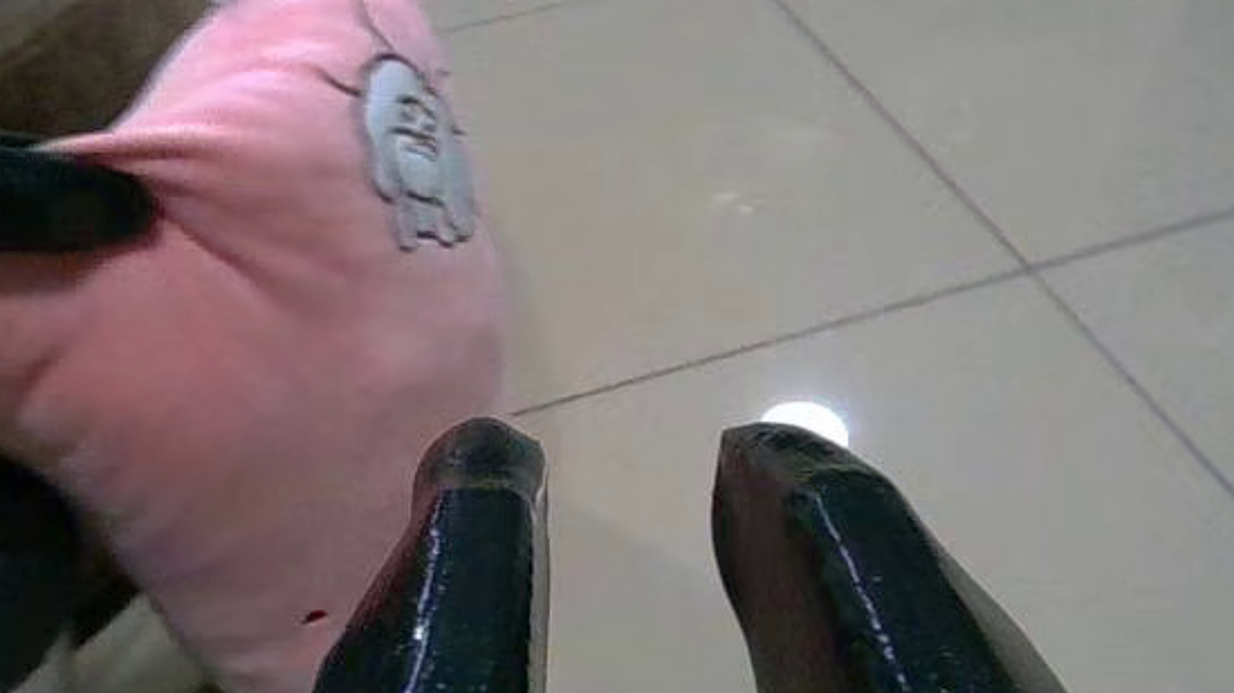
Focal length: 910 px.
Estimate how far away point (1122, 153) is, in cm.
77.6
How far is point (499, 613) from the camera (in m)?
0.06
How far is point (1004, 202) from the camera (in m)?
0.75
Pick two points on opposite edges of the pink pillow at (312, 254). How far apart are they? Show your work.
Physical size ≈ 21.9 cm
Endpoints: (88, 507), (447, 103)
Size in the image = sqrt((447 - 88)^2 + (507 - 103)^2) = 540 px
